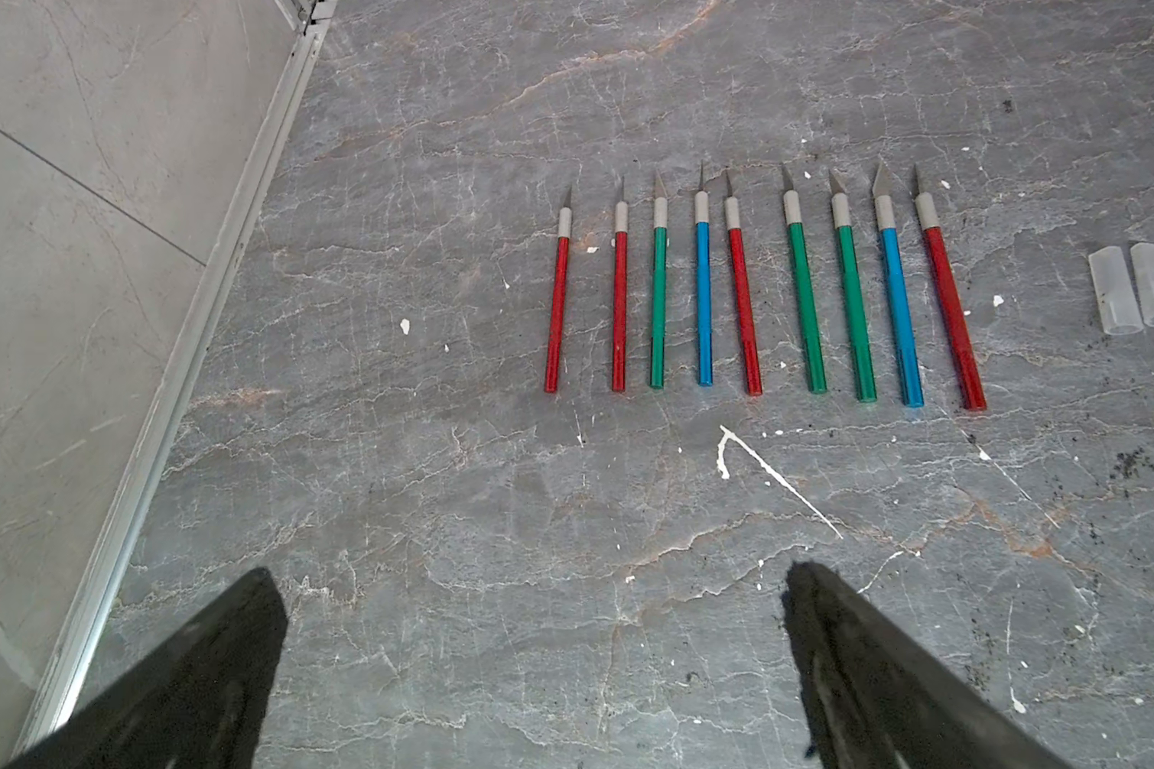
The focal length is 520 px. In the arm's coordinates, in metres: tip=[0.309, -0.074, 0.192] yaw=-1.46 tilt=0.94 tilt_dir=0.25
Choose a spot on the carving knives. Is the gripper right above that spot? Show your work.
Carving knives: pixel (745, 306)
Spot straight below the gripper: (606, 594)
Offset right in the picture ≈ 0.087 m
Offset up in the picture ≈ 0.134 m
Picture right, in the arm's axes = (cos(yaw), sin(yaw)) = (cos(-1.46), sin(-1.46)) = (0.111, -0.994)
Picture up, in the arm's axes = (-sin(yaw), cos(yaw)) = (0.994, 0.111)
Move = offset right × picture right + offset up × picture up = 0.087 × (0.111, -0.994) + 0.134 × (0.994, 0.111) = (0.143, -0.072) m
Goal = tip + move = (0.309, -0.074) + (0.143, -0.072) = (0.452, -0.146) m
Distance to move = √(0.143² + (-0.072)²) = 0.160 m
Lined up (within 0.02 m)? 0.160 ≥ 0.02, so no
